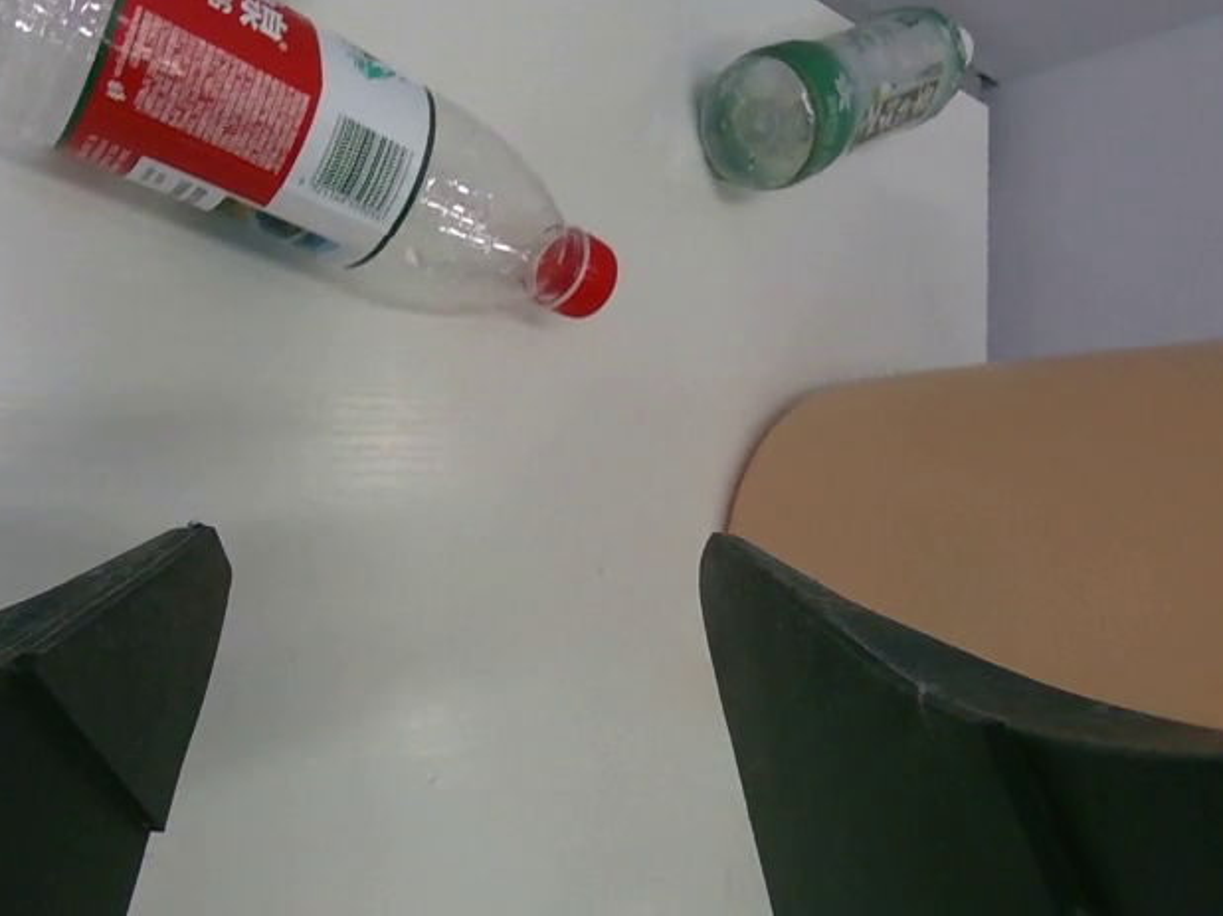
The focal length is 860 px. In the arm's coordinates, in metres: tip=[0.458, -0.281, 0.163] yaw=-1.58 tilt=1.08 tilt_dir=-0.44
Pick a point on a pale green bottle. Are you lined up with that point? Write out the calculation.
Pale green bottle: at (804, 99)
Spot straight below the gripper: (175, 518)
Error right in the image ≈ 0.250 m
Error up in the image ≈ 0.183 m
Image right, in the arm's axes = (cos(yaw), sin(yaw)) = (cos(-1.58), sin(-1.58)) = (-0.009, -1.000)
Image up, in the arm's axes = (-sin(yaw), cos(yaw)) = (1.000, -0.009)
Move = error right × image right + error up × image up = 0.250 × (-0.009, -1.000) + 0.183 × (1.000, -0.009) = (0.181, -0.252) m
Target = tip + move = (0.458, -0.281) + (0.181, -0.252) = (0.639, -0.533) m
Distance to move = √(0.181² + (-0.252)²) = 0.310 m
Lined up (within 0.02 m)? 0.310 ≥ 0.02, so no
